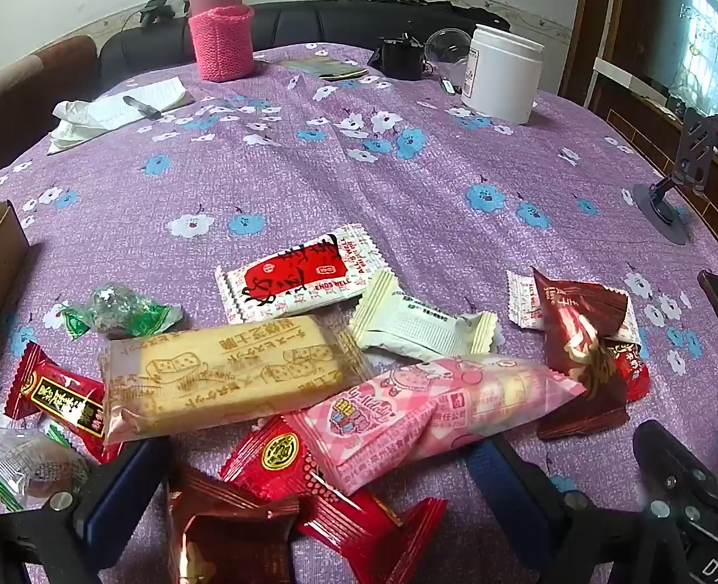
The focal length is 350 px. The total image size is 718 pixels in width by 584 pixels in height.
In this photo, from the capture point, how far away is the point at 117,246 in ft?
0.527

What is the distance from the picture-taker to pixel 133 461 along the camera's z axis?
2.78 inches

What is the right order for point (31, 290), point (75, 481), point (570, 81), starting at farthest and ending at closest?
point (570, 81) → point (31, 290) → point (75, 481)

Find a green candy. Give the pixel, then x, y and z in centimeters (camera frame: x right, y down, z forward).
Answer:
[124,313], at (-9.3, 0.7, 11.6)

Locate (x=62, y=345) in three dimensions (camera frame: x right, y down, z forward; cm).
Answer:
(-13.6, 2.1, 11.7)

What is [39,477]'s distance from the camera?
0.061 meters

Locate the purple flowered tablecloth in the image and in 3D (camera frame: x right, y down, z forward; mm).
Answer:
(322, 169), at (-22, -80, 215)

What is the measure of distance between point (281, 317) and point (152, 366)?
53mm

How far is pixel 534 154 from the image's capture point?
0.283 meters

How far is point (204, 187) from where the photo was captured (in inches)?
7.76

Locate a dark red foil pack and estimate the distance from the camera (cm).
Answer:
(226, 571), 6.0 cm

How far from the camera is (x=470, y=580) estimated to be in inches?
3.07

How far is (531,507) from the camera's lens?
6.5 centimetres

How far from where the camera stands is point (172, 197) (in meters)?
0.191

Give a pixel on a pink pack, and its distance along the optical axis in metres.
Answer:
[430, 413], 0.090 metres

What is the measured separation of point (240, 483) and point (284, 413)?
2.6 cm

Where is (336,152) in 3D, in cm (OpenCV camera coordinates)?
(-1.3, -9.8, 23.0)

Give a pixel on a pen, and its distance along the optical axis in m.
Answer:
[141,106], 0.314 m

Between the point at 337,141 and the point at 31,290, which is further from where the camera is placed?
the point at 337,141

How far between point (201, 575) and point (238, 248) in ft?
0.469

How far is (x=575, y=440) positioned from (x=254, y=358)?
0.426ft

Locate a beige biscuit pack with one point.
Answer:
(226,376)

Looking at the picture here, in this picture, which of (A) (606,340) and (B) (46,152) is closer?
(A) (606,340)
